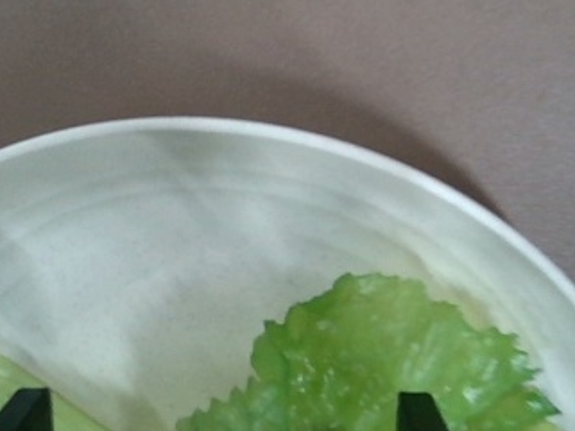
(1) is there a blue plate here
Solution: no
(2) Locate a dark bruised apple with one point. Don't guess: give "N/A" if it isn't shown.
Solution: N/A
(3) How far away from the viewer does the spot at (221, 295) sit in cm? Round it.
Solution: It's about 18 cm away.
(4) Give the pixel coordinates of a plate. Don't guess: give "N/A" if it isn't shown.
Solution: (137, 224)
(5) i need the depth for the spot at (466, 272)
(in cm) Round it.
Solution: About 16 cm from the camera.
